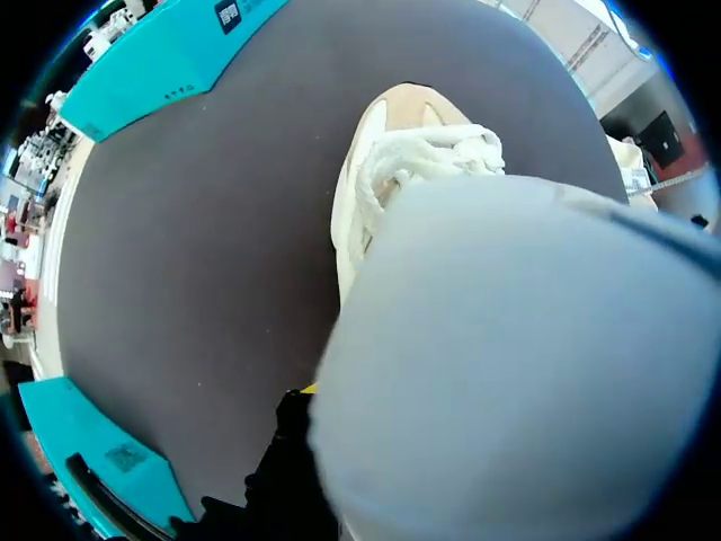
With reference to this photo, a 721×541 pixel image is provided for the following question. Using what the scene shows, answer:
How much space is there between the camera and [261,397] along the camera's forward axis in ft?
0.481

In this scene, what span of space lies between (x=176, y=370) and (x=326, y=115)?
0.824ft

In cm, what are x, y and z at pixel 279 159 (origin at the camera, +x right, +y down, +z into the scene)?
(-6.1, -9.2, 16.5)

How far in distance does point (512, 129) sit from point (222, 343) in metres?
0.333

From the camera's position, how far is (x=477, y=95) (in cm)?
18.0

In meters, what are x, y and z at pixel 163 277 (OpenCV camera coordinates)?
(-0.164, 0.001, 0.153)

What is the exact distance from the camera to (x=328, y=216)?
0.160 m

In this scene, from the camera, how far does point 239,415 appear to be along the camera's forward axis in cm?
14.4

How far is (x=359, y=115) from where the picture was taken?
0.560ft

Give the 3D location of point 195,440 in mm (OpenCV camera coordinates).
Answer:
(-147, 148, 138)

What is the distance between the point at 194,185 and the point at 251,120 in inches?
3.11

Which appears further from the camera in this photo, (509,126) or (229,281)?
(509,126)

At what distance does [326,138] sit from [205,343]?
186mm

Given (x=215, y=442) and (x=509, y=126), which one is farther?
(x=509, y=126)

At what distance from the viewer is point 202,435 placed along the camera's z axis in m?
0.140

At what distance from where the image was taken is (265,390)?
0.147 m

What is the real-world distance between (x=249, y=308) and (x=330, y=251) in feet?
0.227

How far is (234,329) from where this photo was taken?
15.1 cm

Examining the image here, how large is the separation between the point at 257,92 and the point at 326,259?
19.3cm

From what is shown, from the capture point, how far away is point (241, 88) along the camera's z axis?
174mm
